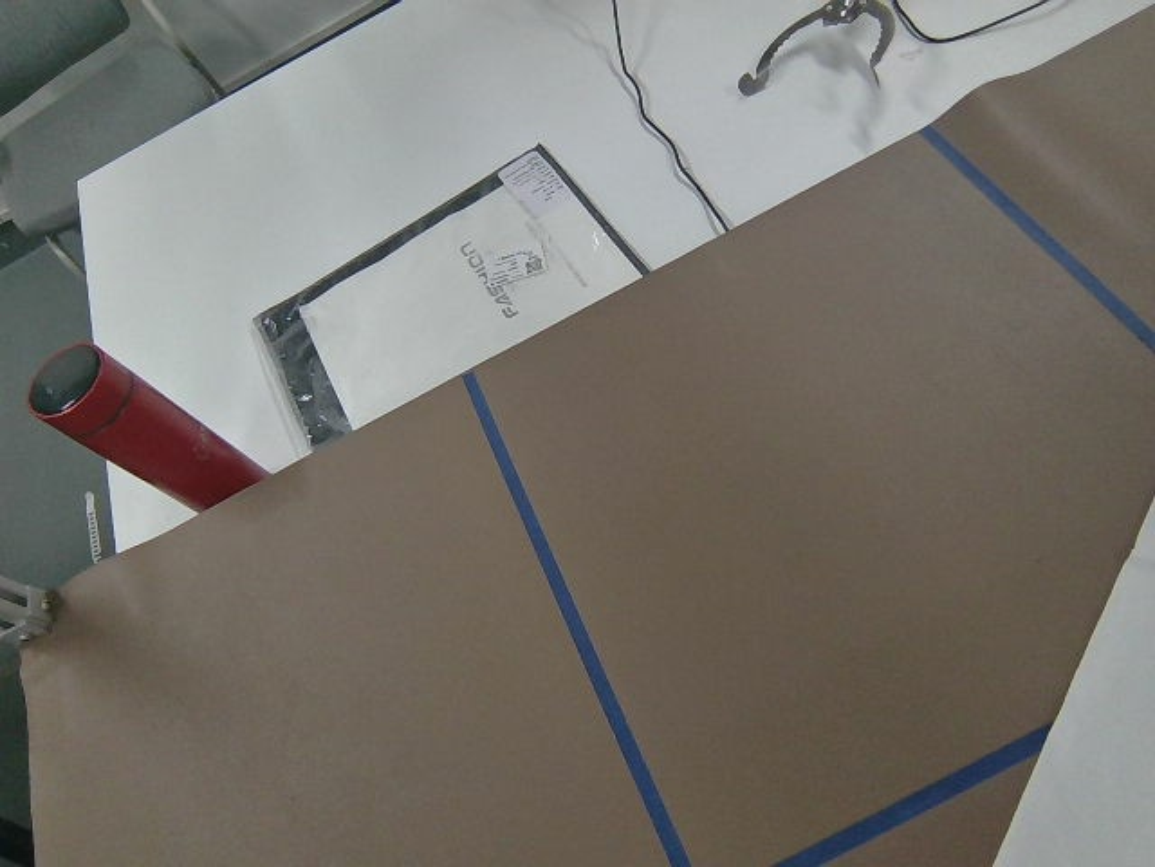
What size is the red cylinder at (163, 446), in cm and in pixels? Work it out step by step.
Physical span ~ 16.4 cm
Edge pixels: (44, 366), (233, 493)
Apparent span = sqrt((233 - 44)**2 + (493 - 366)**2) = 228 px
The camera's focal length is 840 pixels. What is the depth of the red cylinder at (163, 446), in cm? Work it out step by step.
Depth = focal length * physical span / apparent span = 840 * 16.4 / 228 = 60.4 cm
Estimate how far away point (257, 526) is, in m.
0.636
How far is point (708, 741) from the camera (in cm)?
48.3
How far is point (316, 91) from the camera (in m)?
1.060
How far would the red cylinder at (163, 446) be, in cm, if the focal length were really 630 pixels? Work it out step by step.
Depth = focal length * physical span / apparent span = 630 * 16.4 / 228 = 45.3 cm
